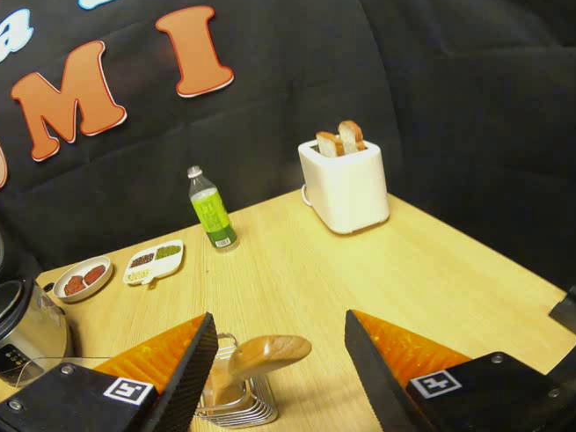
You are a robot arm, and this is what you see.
Prompt: Estimate the depth separation of the spot at (201, 31) relative to the chopstick holder seen at (237, 396). No need to be exact.
Response: I'd say 38 cm.

Prompt: Estimate the depth separation of the spot at (220, 30) relative to the spot at (53, 312). No need to be exact.
Response: I'd say 24 cm.

Prompt: Estimate the depth separation of the spot at (253, 227) relative to the spot at (160, 369). No need to be exact.
Response: I'd say 54 cm.

Prompt: Estimate the depth separation of the spot at (461, 209) relative to the spot at (430, 67). No need to be exact.
Response: I'd say 12 cm.

